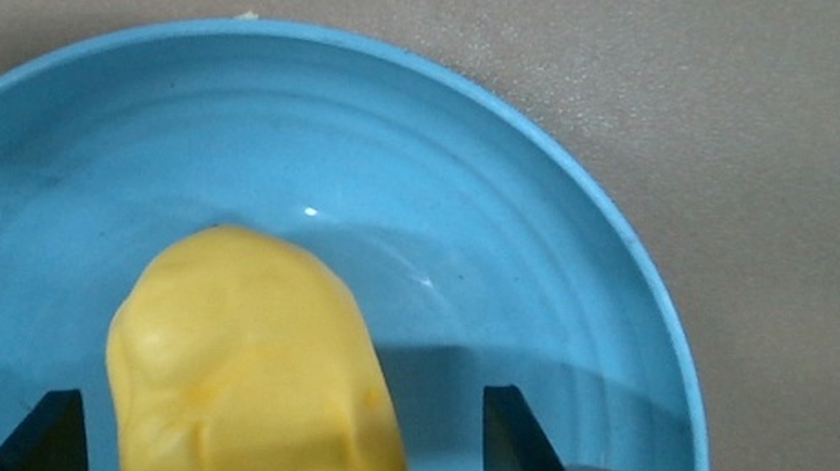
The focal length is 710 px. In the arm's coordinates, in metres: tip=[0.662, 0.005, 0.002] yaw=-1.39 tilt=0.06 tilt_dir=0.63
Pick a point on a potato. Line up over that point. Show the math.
Potato: at (254, 413)
Where the gripper would land: (284, 406)
Error right in the picture ~ -0.001 m
Error up in the picture ~ 0.021 m
Picture right, in the arm's axes = (cos(yaw), sin(yaw)) = (cos(-1.39), sin(-1.39)) = (0.180, -0.984)
Picture up, in the arm's axes = (-sin(yaw), cos(yaw)) = (0.984, 0.180)
Move = error right * picture right + error up * picture up = -0.001 * (0.180, -0.984) + 0.021 * (0.984, 0.180) = (0.020, 0.005) m
New position = tip + move = (0.662, 0.005) + (0.020, 0.005) = (0.682, 0.010) m
Distance to move = sqrt(0.020**2 + 0.005**2) = 0.021 m
Already lined up (within 0.02 m)? 0.021 >= 0.02, so no
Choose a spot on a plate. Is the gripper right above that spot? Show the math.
Plate: at (15, 185)
Where the gripper would land: (284, 406)
Error right in the picture ~ -0.057 m
Error up in the picture ~ 0.053 m
Picture right, in the arm's axes = (cos(yaw), sin(yaw)) = (cos(-1.39), sin(-1.39)) = (0.180, -0.984)
Picture up, in the arm's axes = (-sin(yaw), cos(yaw)) = (0.984, 0.180)
Move = error right * picture right + error up * picture up = -0.057 * (0.180, -0.984) + 0.053 * (0.984, 0.180) = (0.042, 0.066) m
New position = tip + move = (0.662, 0.005) + (0.042, 0.066) = (0.704, 0.071) m
Distance to move = sqrt(0.042**2 + 0.066**2) = 0.078 m
Lined up (within 0.02 m)? 0.078 >= 0.02, so no
